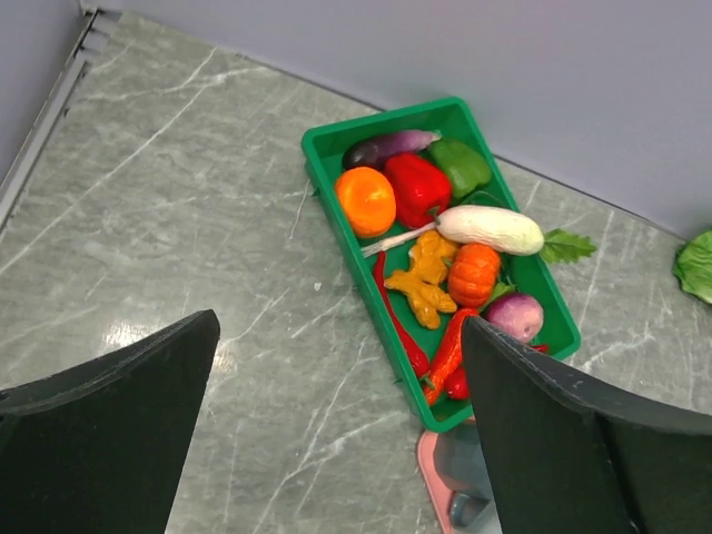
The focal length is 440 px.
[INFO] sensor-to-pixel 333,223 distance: 53.7 centimetres.
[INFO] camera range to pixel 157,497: 10.6 centimetres.
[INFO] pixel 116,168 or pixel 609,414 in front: Pixel 609,414.
